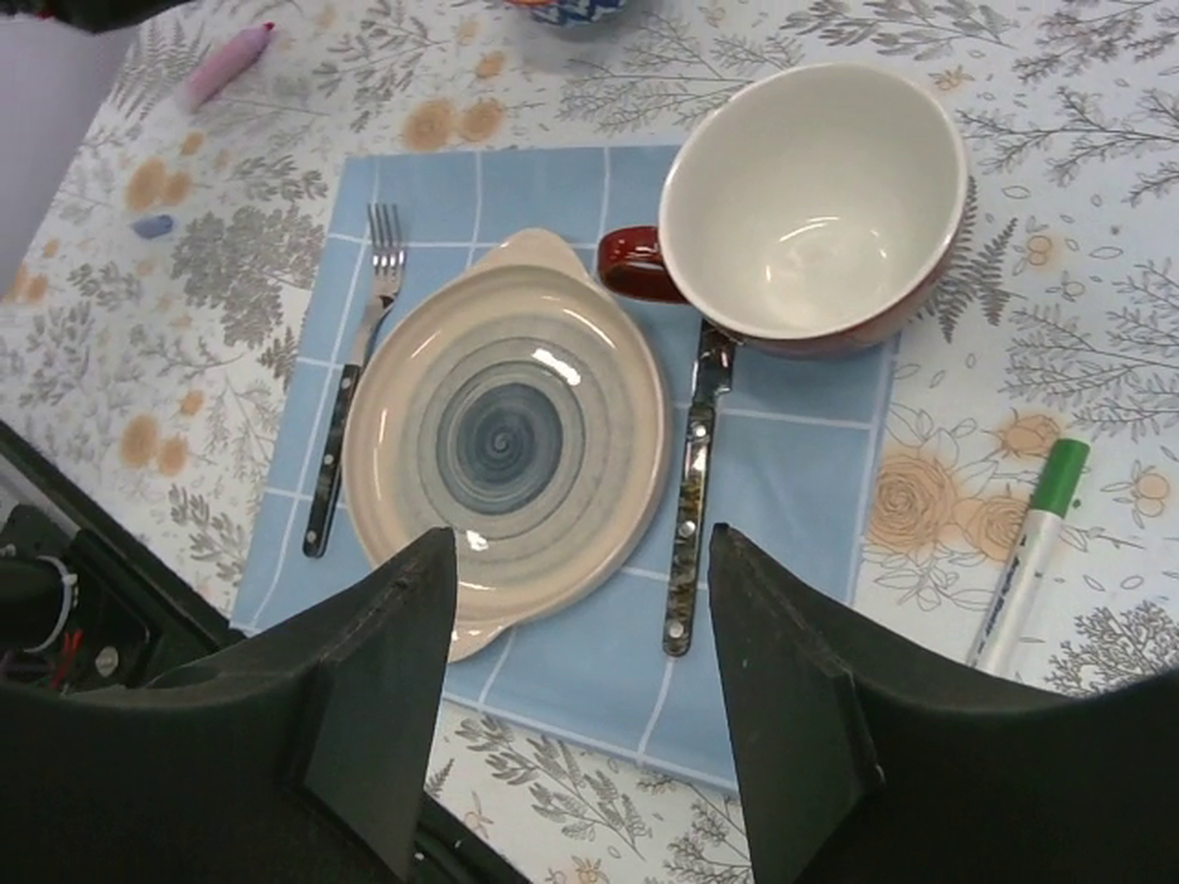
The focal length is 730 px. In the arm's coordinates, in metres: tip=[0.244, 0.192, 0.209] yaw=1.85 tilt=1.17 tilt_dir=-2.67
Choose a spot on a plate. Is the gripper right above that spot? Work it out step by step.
Plate: at (509, 422)
Spot straight below the gripper: (764, 595)
Error right in the image ≈ -0.124 m
Error up in the image ≈ 0.091 m
Image right, in the arm's axes = (cos(yaw), sin(yaw)) = (cos(1.85), sin(1.85)) = (-0.276, 0.961)
Image up, in the arm's axes = (-sin(yaw), cos(yaw)) = (-0.961, -0.276)
Move = error right · image right + error up · image up = -0.124 · (-0.276, 0.961) + 0.091 · (-0.961, -0.276) = (-0.053, -0.144) m
Target = tip + move = (0.244, 0.192) + (-0.053, -0.144) = (0.191, 0.048) m
Length of the move = √((-0.053)² + (-0.144)²) = 0.153 m
Lined up (within 0.02 m)? 0.153 ≥ 0.02, so no
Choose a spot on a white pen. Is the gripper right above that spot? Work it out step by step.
White pen: at (1004, 617)
Spot straight below the gripper: (764, 595)
Error right in the image ≈ 0.094 m
Error up in the image ≈ -0.010 m
Image right, in the arm's axes = (cos(yaw), sin(yaw)) = (cos(1.85), sin(1.85)) = (-0.276, 0.961)
Image up, in the arm's axes = (-sin(yaw), cos(yaw)) = (-0.961, -0.276)
Move = error right · image right + error up · image up = 0.094 · (-0.276, 0.961) + (-0.010) · (-0.961, -0.276) = (-0.016, 0.093) m
Target = tip + move = (0.244, 0.192) + (-0.016, 0.093) = (0.228, 0.285) m
Length of the move = √((-0.016)² + 0.093²) = 0.094 m
Lined up (within 0.02 m)? 0.094 ≥ 0.02, so no
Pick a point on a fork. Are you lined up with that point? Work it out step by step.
Fork: at (382, 212)
Spot straight below the gripper: (764, 595)
Error right in the image ≈ -0.220 m
Error up in the image ≈ 0.239 m
Image right, in the arm's axes = (cos(yaw), sin(yaw)) = (cos(1.85), sin(1.85)) = (-0.276, 0.961)
Image up, in the arm's axes = (-sin(yaw), cos(yaw)) = (-0.961, -0.276)
Move = error right · image right + error up · image up = -0.220 · (-0.276, 0.961) + 0.239 · (-0.961, -0.276) = (-0.169, -0.277) m
Target = tip + move = (0.244, 0.192) + (-0.169, -0.277) = (0.075, -0.085) m
Length of the move = √((-0.169)² + (-0.277)²) = 0.324 m
Lined up (within 0.02 m)? 0.324 ≥ 0.02, so no
